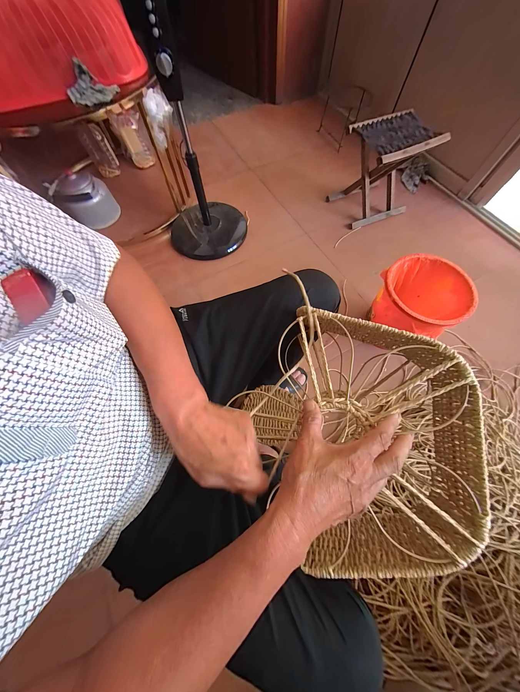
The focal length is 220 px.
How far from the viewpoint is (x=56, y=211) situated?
22.9 cm

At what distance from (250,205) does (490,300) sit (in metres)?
1.157

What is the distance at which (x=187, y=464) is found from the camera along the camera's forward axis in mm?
248

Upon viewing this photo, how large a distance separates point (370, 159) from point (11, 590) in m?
1.389

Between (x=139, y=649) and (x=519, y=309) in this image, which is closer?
(x=139, y=649)

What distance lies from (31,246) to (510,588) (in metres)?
0.995

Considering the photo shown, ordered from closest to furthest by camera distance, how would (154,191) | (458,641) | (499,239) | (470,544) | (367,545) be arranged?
(470,544), (367,545), (458,641), (499,239), (154,191)

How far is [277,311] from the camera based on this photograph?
0.390 m

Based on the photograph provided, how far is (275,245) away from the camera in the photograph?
1079mm

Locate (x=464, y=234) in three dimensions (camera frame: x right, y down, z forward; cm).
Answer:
(96.4, -53.0, 103.9)

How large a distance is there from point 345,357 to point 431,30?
1735 mm

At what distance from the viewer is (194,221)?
110.9 cm

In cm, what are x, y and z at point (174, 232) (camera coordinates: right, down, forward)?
(-42.1, -55.7, 108.1)

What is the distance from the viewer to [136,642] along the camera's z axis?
0.194 metres

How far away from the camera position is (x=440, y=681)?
1.518 ft

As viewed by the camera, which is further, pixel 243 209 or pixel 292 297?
pixel 243 209

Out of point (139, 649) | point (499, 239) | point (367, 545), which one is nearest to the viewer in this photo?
point (139, 649)

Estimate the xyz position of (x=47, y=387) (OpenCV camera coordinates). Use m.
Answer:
(-0.175, 0.034, 0.182)

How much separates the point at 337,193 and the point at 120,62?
3.152ft

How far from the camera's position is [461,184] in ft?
3.652

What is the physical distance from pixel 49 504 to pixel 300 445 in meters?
0.252

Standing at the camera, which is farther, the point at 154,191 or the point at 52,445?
the point at 154,191

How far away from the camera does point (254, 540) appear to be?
215mm
